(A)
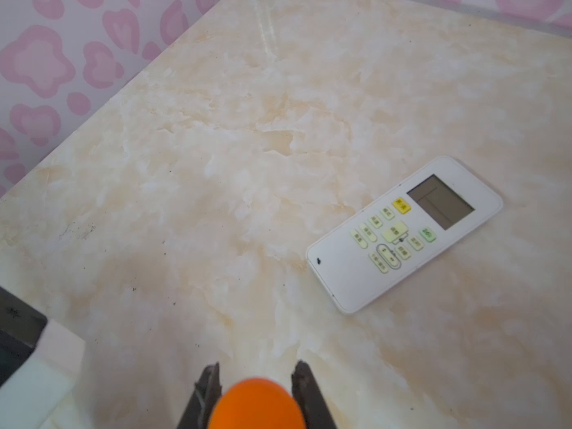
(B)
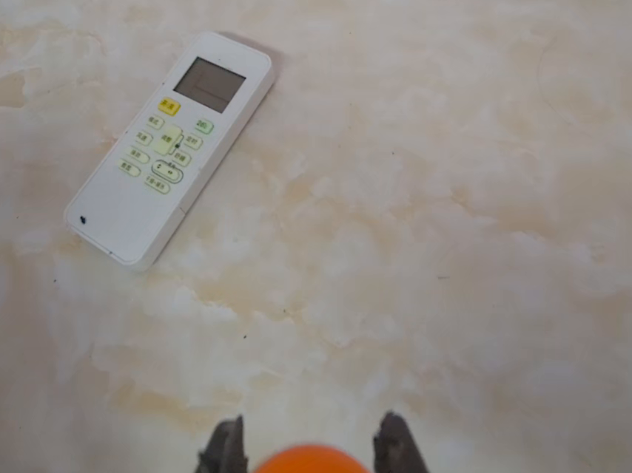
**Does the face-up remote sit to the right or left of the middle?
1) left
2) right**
1) left

